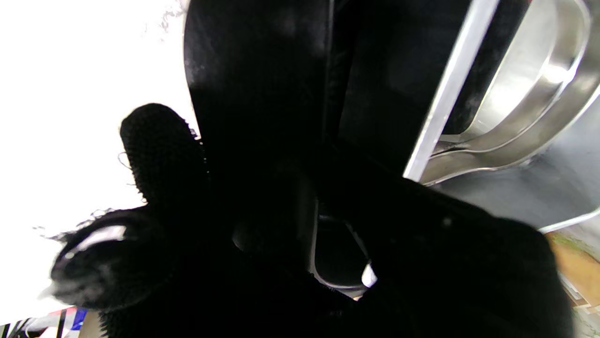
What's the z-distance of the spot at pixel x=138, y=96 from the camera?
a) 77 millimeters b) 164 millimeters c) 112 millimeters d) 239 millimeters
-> d
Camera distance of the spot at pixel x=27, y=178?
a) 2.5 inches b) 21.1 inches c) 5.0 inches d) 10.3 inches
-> d
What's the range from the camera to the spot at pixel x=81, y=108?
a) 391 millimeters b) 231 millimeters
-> b
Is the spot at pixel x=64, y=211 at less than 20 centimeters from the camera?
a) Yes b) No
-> b
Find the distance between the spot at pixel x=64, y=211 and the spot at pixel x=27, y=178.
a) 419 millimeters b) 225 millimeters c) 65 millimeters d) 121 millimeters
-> c
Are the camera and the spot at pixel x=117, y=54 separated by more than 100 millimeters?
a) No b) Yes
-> b
